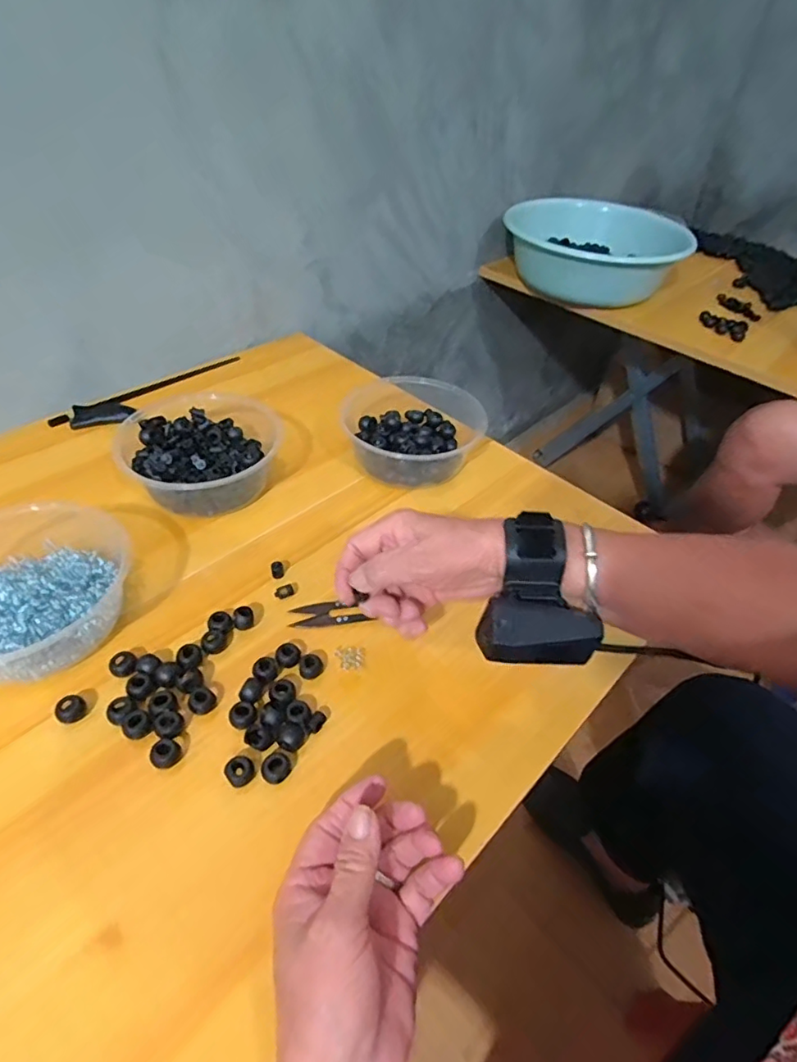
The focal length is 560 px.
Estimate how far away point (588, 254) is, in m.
0.812
